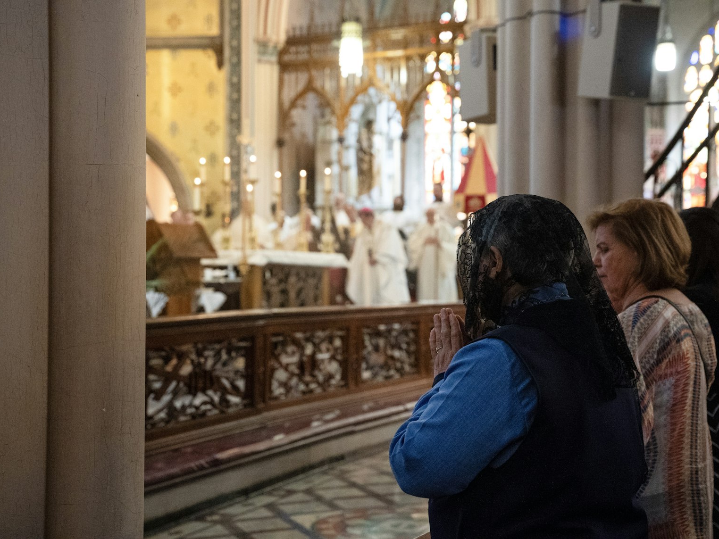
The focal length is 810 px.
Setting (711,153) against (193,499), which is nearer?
(193,499)

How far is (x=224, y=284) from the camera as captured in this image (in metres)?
8.11

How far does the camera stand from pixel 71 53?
1.90 metres

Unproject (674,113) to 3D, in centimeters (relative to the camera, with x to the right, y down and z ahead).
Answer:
(665, -330, 1703)

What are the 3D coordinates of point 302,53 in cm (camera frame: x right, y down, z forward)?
(-95, -361, 1350)

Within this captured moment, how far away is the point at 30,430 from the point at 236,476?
2.49 metres

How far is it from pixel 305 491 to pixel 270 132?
9700 mm

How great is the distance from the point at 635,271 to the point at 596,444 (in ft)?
3.13

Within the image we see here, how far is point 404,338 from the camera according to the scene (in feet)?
21.1

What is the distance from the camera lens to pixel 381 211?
1354cm

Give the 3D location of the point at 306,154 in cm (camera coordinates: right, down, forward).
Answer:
(-91, -198, 1390)

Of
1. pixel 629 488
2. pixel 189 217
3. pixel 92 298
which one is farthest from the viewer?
pixel 189 217

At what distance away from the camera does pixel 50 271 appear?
1.91m

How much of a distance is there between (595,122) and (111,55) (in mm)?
3089

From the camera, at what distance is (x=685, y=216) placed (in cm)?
252

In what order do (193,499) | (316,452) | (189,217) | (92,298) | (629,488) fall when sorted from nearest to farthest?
1. (629,488)
2. (92,298)
3. (193,499)
4. (316,452)
5. (189,217)

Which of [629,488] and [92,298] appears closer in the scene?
[629,488]

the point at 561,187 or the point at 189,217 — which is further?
the point at 189,217

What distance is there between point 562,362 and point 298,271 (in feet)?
24.5

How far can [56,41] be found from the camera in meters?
1.89

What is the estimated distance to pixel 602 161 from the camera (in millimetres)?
4409

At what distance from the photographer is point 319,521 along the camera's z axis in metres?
3.87

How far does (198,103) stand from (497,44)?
8.91 m
